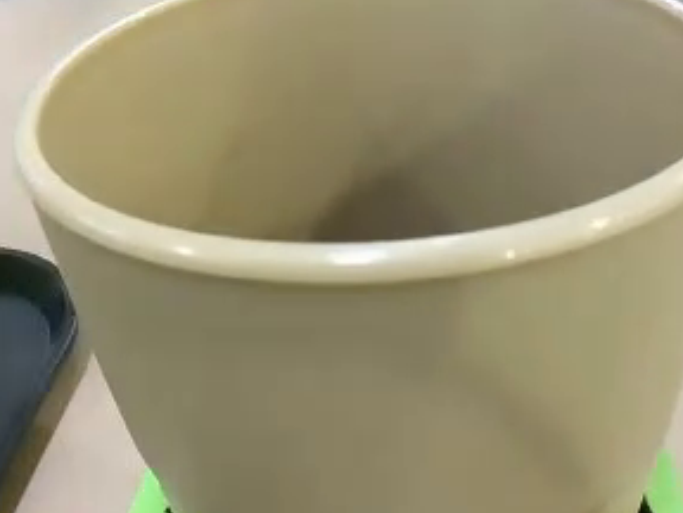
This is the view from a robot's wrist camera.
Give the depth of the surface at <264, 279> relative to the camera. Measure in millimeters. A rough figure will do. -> 62
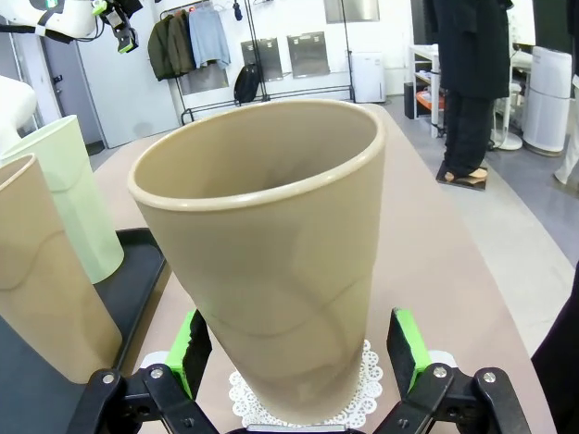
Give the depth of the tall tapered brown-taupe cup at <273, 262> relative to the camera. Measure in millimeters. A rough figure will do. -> 84
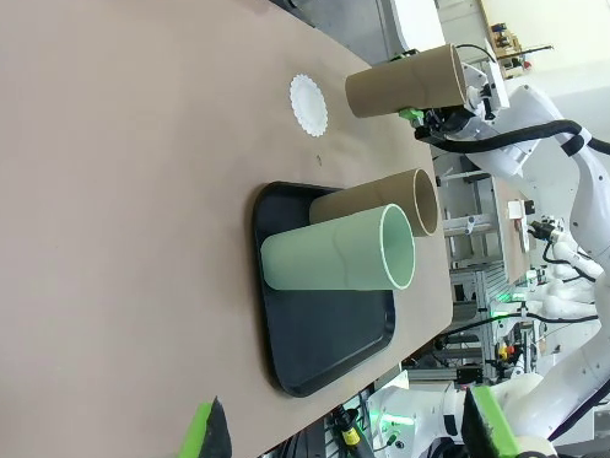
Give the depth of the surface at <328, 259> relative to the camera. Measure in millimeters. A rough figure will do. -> 443
